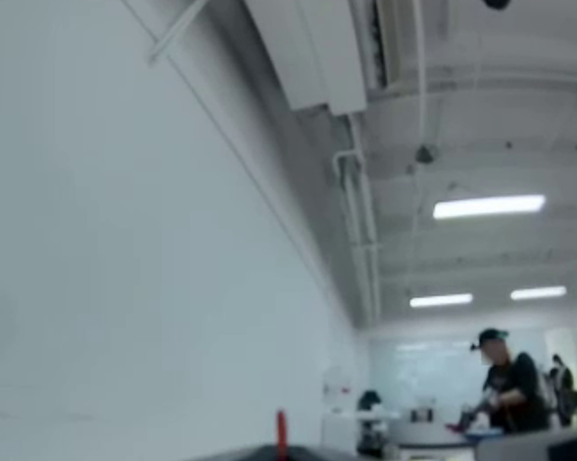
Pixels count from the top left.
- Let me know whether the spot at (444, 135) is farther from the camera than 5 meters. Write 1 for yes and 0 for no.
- 0
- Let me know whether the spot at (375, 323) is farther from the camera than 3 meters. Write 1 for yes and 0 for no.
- 1
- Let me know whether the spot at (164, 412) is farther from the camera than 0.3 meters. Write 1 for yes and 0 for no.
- 1
